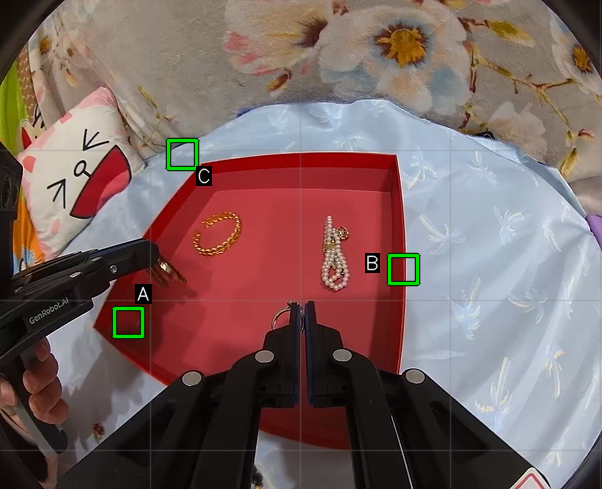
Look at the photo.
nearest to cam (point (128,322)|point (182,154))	point (128,322)
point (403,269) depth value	13.0 cm
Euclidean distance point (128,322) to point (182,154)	34.9 cm
